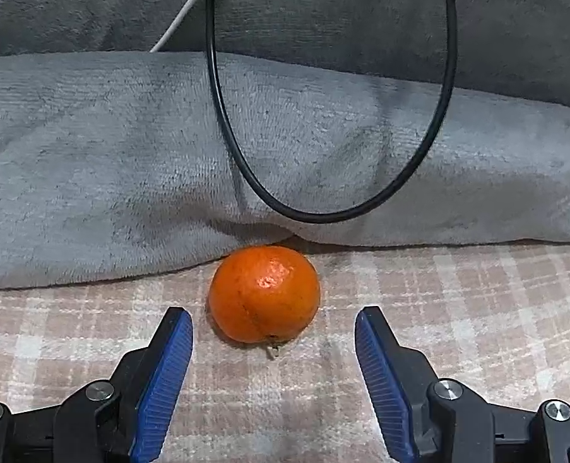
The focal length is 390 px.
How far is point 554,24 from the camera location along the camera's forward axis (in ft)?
0.489

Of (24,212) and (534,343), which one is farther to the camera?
(534,343)

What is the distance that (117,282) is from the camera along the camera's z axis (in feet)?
0.499

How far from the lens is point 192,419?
127mm

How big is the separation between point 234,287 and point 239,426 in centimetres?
5.3

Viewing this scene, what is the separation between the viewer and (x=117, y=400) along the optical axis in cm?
7.5

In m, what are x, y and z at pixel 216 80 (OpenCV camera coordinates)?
(-0.026, -0.057, 0.138)

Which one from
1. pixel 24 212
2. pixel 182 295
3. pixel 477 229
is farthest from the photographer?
pixel 477 229

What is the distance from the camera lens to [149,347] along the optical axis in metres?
0.097

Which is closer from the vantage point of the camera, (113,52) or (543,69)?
(113,52)

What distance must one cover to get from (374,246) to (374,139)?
0.204 feet

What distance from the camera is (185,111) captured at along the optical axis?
0.137m

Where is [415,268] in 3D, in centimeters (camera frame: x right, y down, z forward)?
(6.5, 1.9, 18.8)

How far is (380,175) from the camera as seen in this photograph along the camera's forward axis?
15.2 centimetres

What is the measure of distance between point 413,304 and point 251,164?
3.94 inches

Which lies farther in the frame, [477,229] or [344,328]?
[477,229]

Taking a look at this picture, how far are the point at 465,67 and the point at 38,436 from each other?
22.3 cm

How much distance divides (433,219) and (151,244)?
12.8 cm

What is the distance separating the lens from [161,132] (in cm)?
13.6

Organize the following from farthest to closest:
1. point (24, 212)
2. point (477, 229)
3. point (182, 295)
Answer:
point (477, 229)
point (182, 295)
point (24, 212)

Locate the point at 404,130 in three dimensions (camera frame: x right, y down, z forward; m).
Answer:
(0.049, -0.041, 0.149)

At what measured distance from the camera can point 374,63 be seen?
6.65 inches

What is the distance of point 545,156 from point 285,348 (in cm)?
16.6
